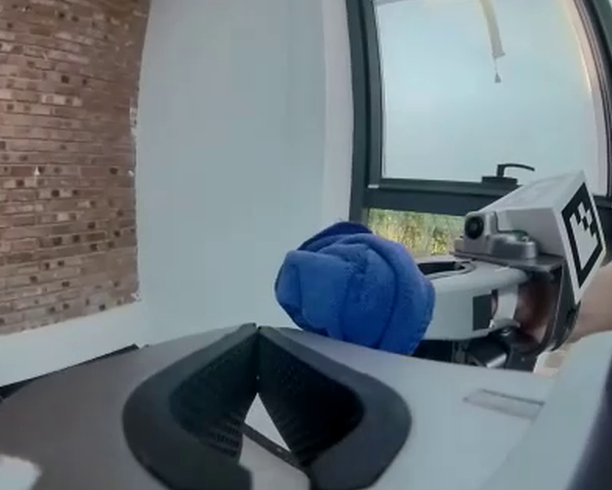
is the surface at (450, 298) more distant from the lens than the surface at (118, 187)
no
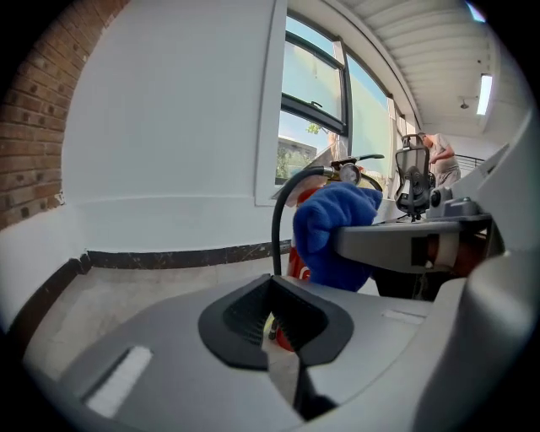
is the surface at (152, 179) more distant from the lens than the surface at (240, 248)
no
